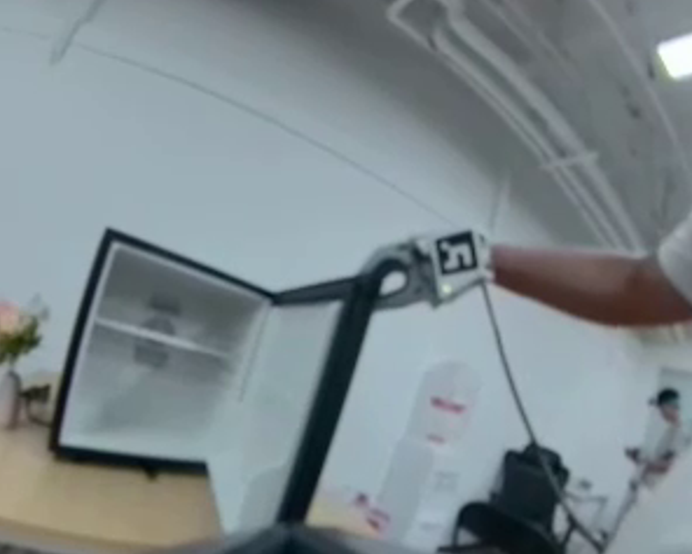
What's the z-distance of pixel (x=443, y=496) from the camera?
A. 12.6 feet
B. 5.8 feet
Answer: B.
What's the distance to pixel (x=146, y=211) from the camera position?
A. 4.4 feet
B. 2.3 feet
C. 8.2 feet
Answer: A.
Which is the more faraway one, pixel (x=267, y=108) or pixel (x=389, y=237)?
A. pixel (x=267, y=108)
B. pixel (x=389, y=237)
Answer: B.
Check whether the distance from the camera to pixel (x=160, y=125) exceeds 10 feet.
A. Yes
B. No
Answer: B.
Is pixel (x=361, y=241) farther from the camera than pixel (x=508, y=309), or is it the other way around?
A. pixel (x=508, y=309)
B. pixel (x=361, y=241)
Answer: A.
